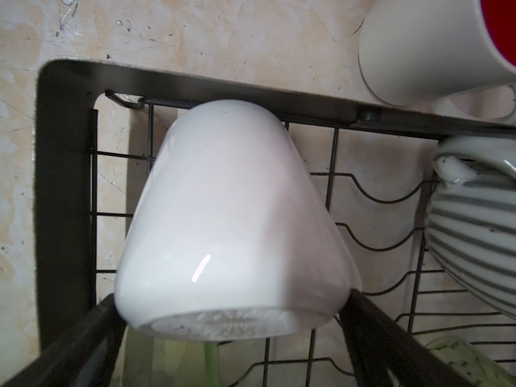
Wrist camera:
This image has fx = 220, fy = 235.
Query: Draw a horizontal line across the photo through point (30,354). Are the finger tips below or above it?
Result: above
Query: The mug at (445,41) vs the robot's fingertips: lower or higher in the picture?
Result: higher
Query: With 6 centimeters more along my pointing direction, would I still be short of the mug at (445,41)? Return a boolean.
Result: true
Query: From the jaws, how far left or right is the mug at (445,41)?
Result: right: 11.4 centimeters
